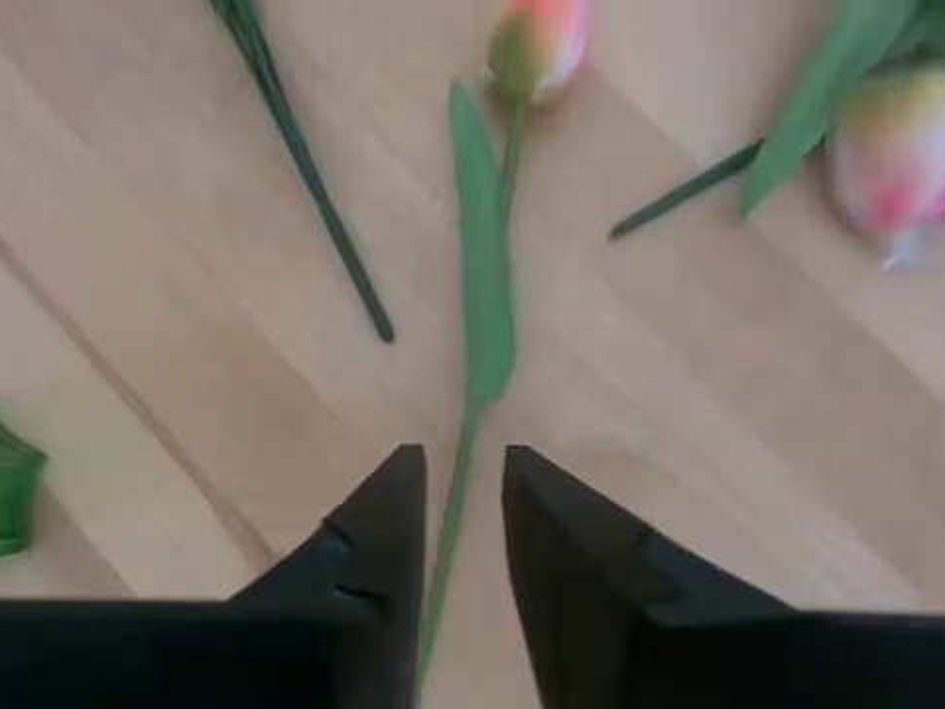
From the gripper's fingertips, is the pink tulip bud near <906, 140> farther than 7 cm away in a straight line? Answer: Yes
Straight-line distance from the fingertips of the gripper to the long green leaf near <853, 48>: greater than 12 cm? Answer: Yes
